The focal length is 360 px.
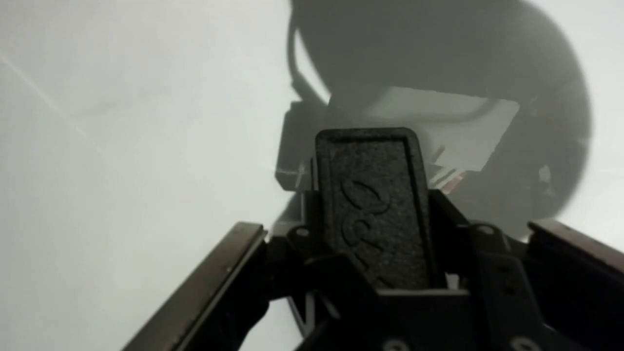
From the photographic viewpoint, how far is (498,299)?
8.5 cm

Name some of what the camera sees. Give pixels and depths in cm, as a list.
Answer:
- dark block-shaped eraser (373, 175): 16.1 cm

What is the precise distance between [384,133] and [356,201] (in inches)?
1.46

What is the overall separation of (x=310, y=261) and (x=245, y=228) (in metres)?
0.03

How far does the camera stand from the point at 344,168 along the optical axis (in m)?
0.16

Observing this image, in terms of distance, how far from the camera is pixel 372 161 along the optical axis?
0.16 m

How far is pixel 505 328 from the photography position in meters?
0.07

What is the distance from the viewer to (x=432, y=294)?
0.318ft

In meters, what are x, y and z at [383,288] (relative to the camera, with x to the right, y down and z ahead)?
(0.028, 0.043, 0.138)

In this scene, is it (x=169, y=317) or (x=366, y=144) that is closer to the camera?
(x=169, y=317)

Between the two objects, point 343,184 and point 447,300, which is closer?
point 447,300

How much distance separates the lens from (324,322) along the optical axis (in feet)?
0.28

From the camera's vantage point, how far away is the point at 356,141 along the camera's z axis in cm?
16.9

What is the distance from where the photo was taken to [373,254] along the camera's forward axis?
0.471ft

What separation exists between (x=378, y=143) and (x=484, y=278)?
87 millimetres

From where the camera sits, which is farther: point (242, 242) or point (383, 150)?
point (383, 150)

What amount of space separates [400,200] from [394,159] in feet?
0.07

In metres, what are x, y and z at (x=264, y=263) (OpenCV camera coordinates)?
(-0.015, 0.028, 0.114)
